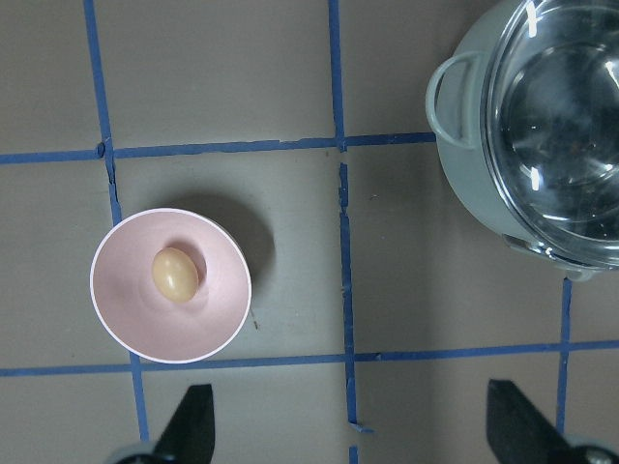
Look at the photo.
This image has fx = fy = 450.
Give me the range from the camera to the spot at pixel <164, 413>. Use centimeters. Digits only. 51.6
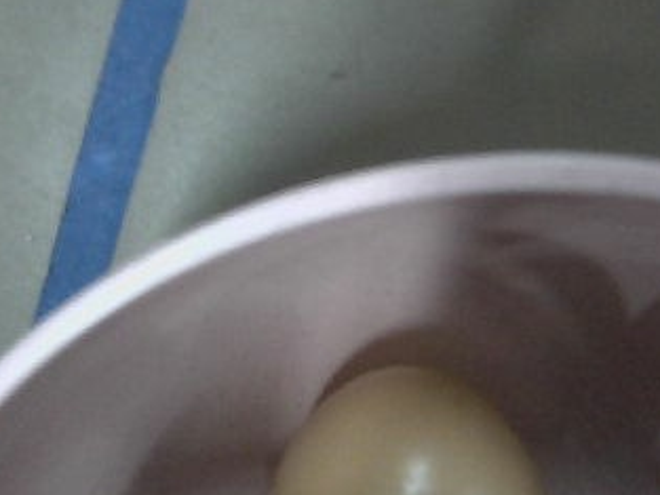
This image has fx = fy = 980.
Give me the range from the camera to the spot at pixel <620, 399>. Use centimeters. Digits only. 15.5
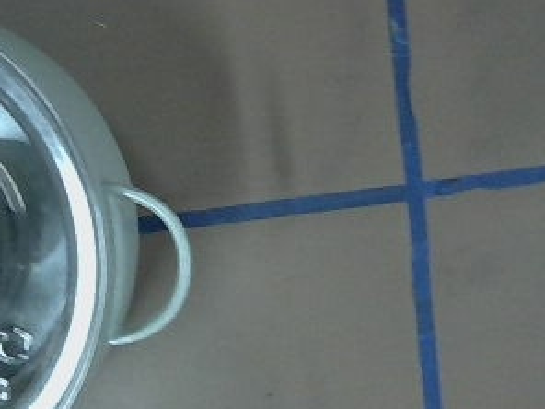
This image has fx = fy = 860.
Give me the range from the camera to the spot at pixel <247, 238>. Use centimeters. Digits only. 49.4
